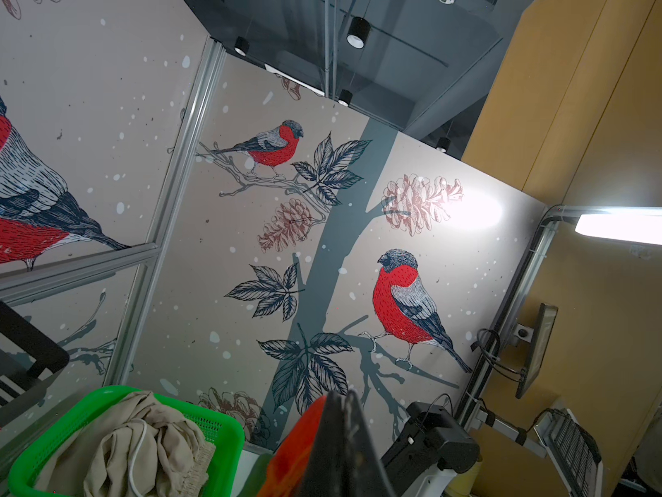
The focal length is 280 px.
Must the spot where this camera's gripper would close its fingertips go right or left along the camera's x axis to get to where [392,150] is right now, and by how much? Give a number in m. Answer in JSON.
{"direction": "right", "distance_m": 0.166}

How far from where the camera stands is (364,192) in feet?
2.523

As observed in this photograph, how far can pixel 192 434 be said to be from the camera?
0.688 meters

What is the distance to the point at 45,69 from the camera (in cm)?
40.0

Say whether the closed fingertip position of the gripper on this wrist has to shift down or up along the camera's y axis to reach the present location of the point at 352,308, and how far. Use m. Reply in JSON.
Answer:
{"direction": "down", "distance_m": 0.116}

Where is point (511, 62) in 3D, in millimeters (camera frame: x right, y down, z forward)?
(903, -869, 1347)

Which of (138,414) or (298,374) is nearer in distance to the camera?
(138,414)

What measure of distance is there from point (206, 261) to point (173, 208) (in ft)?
0.517

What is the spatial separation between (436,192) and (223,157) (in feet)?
1.945

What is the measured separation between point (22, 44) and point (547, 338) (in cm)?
120.0

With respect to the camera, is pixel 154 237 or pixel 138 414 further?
pixel 154 237

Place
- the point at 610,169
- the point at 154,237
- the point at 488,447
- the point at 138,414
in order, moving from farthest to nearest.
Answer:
the point at 488,447, the point at 610,169, the point at 154,237, the point at 138,414

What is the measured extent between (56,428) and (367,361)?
2.342ft

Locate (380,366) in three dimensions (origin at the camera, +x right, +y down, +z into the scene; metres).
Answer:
(0.154, 0.338, 0.862)

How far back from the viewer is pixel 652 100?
2.600 ft

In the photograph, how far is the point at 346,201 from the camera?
773mm

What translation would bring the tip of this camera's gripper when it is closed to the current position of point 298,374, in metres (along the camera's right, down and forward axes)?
(-0.100, 0.307, 0.763)

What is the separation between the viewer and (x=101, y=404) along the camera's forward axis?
68.5 centimetres

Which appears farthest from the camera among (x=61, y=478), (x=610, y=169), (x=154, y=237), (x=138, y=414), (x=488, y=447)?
(x=488, y=447)

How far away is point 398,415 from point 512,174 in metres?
0.921

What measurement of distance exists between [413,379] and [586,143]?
88.4 centimetres

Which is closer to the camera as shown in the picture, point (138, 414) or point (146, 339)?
point (138, 414)

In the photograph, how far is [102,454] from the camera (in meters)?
0.555

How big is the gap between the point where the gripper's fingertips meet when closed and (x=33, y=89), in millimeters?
569

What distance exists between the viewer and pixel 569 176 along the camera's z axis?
86.8 cm

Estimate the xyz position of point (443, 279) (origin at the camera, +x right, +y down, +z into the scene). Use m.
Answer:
(0.336, 0.085, 0.820)

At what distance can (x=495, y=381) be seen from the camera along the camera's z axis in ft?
2.913
